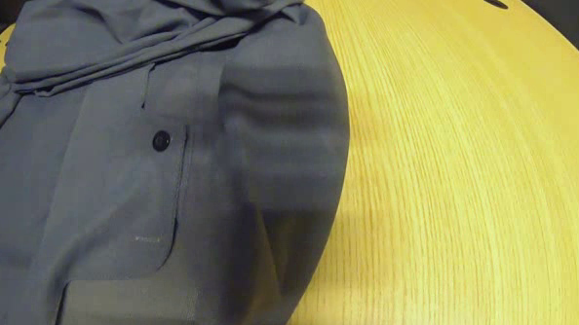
From the camera, how far is the spot at (93, 120)? Use cm.
=> 19.9 cm
From the camera, how far is the spot at (330, 219)? Use cm.
=> 15.3 cm
From the camera, how far is the spot at (342, 262)? Use cm.
=> 14.6 cm
From the camera, how far is the spot at (66, 3)? Use cm.
=> 23.1 cm
From the camera, how far is the spot at (384, 66)? Use cm.
=> 23.2 cm
From the camera, how far is the spot at (365, 237)? Use cm.
=> 15.3 cm
how far apart the spot at (66, 3) and the spot at (342, 262)
Use cm.
=> 37.2 cm
